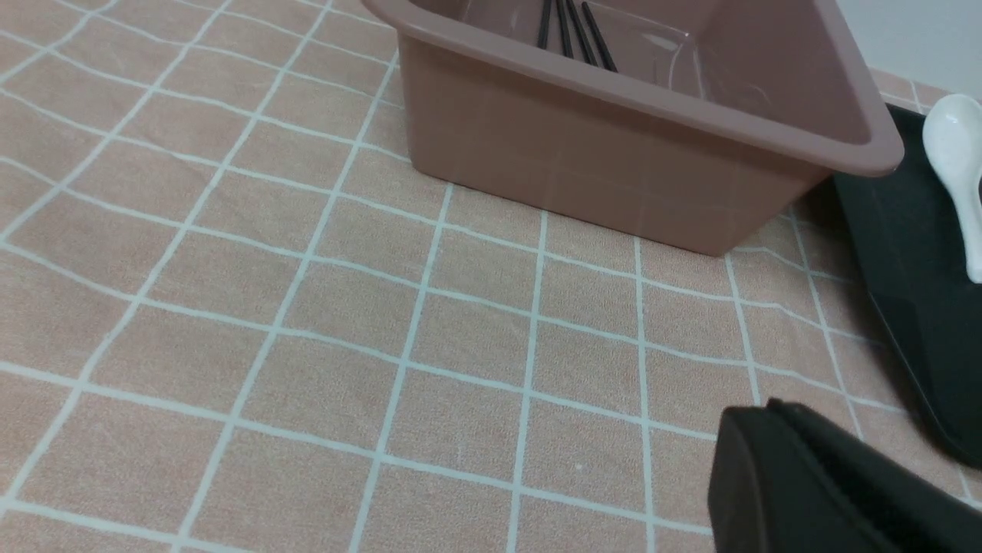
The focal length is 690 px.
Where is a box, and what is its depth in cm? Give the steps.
Pixel: (614, 153)
Edges: (406, 127), (894, 127)
Size in the image = 894 − 406 = 488 px
Physical size ≈ 20.2 cm
Distance = focal length × physical size / size in the image = 690 × 20.2 / 488 = 28.6 cm
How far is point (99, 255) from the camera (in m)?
0.247
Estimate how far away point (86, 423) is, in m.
0.206
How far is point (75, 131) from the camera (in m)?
0.284
